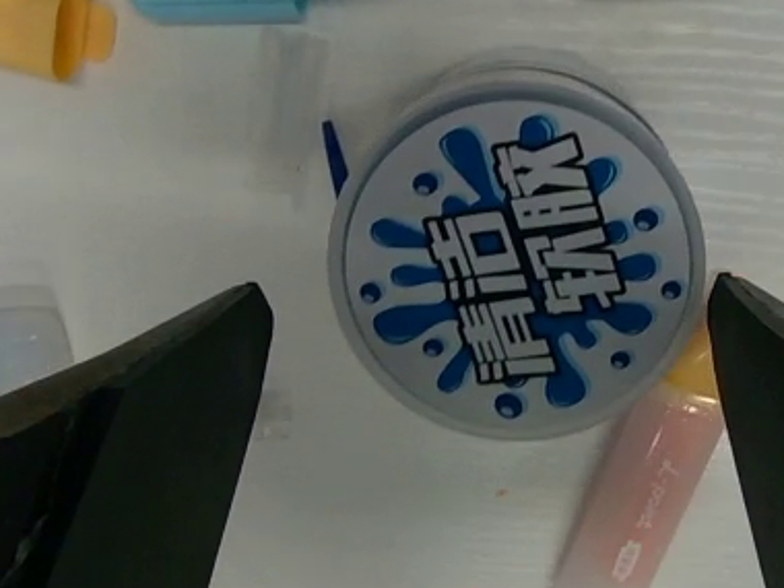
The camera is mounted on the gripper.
Prompt: How wide do my fingers need to spread to hold the roll @ (x=516, y=248)? Use m. Answer in a sentence.
Response: It measures about 0.063 m.

Prompt: Depth reading at the roll @ (x=516, y=248)? Use m. Tell me briefly.
Response: 0.138 m from the camera.

